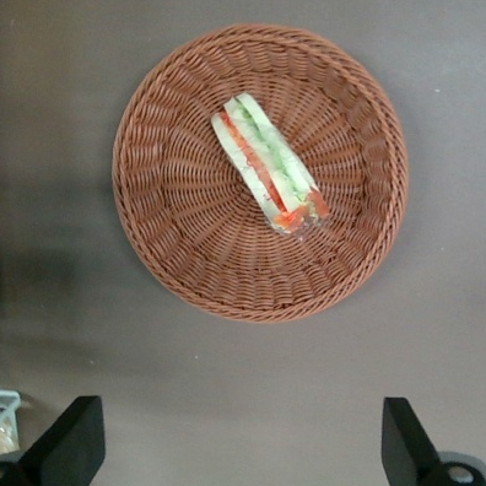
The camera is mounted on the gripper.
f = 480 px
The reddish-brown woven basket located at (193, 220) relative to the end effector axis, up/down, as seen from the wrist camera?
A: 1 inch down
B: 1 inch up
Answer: B
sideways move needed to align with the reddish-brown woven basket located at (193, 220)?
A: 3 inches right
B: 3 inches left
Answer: B
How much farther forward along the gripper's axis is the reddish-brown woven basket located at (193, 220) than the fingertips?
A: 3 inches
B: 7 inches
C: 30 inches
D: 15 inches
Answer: D
